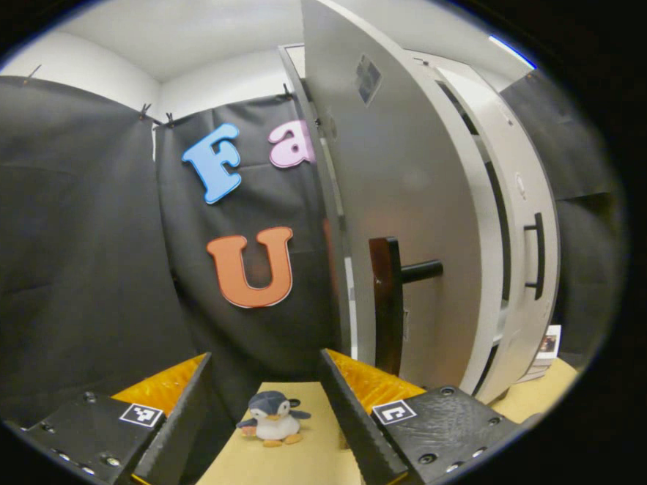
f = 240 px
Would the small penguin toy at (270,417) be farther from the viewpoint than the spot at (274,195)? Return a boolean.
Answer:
False
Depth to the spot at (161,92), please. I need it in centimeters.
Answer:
The spot at (161,92) sits about 86.8 cm away.
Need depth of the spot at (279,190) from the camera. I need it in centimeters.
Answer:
Depth: 84.8 cm.
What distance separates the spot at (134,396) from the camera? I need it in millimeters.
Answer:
53 mm.
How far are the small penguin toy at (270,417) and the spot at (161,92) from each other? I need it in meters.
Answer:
1.786 m or so.
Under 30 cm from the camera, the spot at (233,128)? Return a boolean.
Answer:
False
